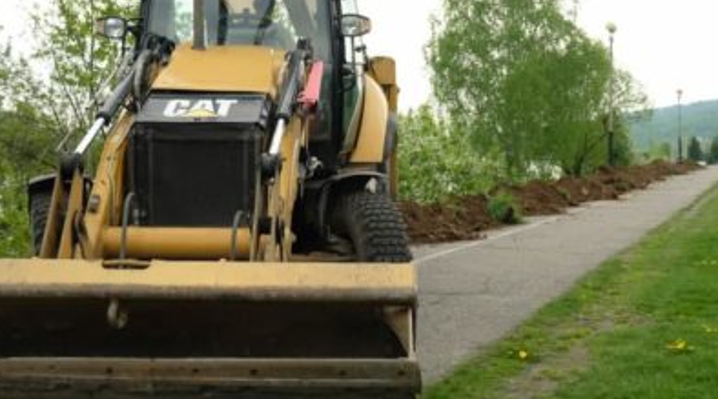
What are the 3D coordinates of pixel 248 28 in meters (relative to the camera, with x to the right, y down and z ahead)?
(-0.79, -1.22, 7.69)

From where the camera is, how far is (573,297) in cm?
1014

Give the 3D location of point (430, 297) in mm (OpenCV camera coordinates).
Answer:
(692, 944, 10503)

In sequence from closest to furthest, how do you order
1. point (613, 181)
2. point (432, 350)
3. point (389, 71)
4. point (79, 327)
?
point (79, 327), point (432, 350), point (389, 71), point (613, 181)

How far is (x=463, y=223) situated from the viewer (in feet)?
60.4

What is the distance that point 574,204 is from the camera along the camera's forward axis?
25.8 metres

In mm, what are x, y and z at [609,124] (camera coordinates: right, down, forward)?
(10611, -3170, 45945)

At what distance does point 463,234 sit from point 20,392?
12781mm

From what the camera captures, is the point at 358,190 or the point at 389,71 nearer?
the point at 358,190

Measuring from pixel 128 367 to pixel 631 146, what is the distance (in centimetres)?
5781

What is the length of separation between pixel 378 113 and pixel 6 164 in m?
5.64

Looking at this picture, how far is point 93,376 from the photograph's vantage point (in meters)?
4.59

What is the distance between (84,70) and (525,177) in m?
31.9

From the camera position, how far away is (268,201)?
623 centimetres

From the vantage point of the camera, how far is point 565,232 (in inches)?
719

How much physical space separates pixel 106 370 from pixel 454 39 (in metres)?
41.9

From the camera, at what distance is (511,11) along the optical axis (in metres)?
45.3

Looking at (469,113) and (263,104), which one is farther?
(469,113)

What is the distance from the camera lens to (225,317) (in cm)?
545

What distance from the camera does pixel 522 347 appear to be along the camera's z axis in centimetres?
788

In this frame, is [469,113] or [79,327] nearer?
[79,327]

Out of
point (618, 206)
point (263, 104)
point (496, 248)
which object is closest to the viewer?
point (263, 104)

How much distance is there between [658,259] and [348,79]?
21.5 feet
